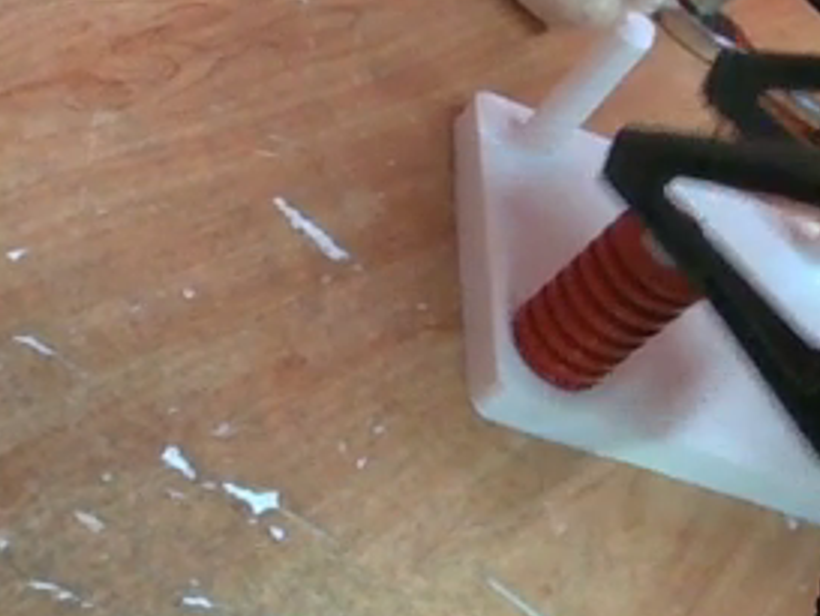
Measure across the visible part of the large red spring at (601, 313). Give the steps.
True size ≈ 2.7 cm
Edge pixels: (565, 270), (633, 350)
Size in pixels = √((633 − 565)² + (350 − 270)²) = 105 px
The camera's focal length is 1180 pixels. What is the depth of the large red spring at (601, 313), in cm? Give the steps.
Distance = focal length × true size / size in pixels = 1180 × 2.7 / 105 = 30.3 cm
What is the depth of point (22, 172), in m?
0.31
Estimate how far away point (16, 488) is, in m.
0.26
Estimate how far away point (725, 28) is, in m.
0.51
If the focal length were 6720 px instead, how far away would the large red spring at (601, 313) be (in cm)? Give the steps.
Distance = focal length × true size / size in pixels = 6720 × 2.7 / 105 = 172.8 cm
